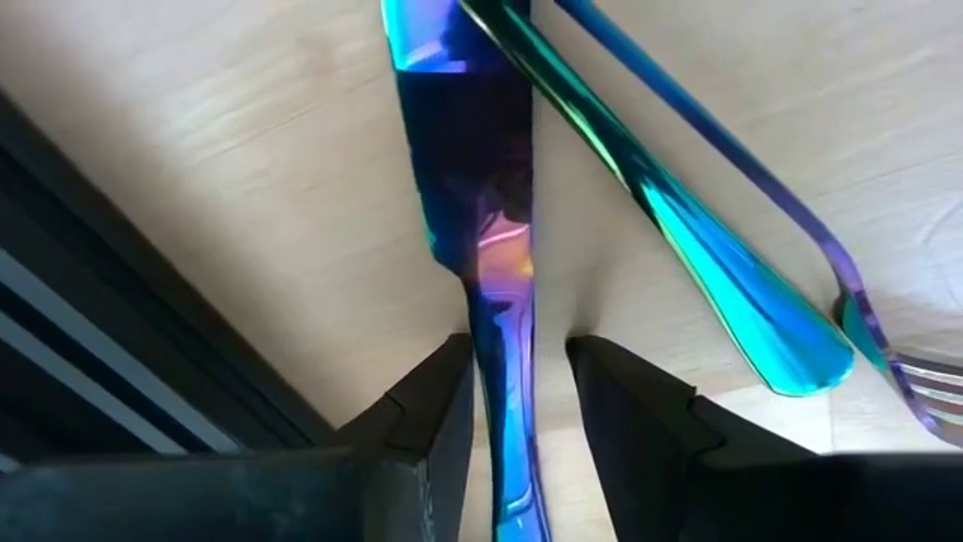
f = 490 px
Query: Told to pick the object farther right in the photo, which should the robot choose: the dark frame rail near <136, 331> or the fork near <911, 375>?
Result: the fork
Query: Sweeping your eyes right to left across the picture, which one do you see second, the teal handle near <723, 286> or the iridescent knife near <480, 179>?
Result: the iridescent knife
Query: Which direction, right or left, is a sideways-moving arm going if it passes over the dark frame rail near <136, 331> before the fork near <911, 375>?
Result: right
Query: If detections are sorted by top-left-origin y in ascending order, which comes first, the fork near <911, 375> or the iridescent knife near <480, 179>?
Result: the iridescent knife
